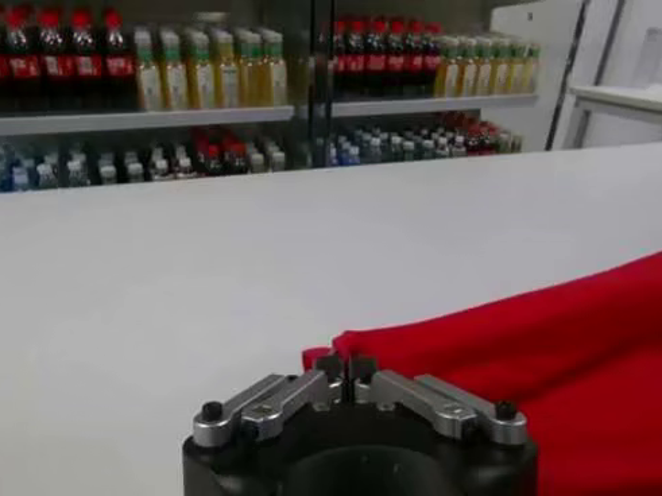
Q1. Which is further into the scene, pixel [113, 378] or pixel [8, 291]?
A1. pixel [8, 291]

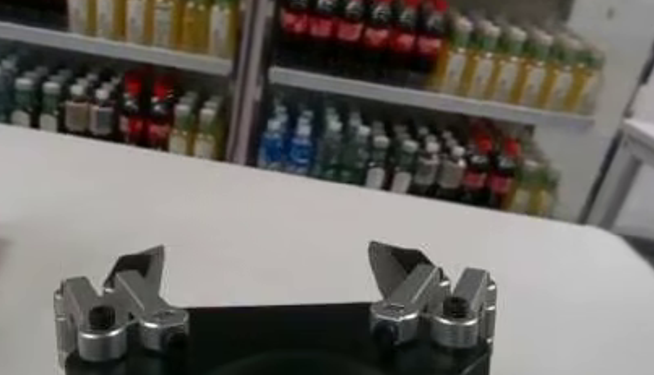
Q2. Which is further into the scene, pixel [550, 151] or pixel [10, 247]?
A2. pixel [550, 151]

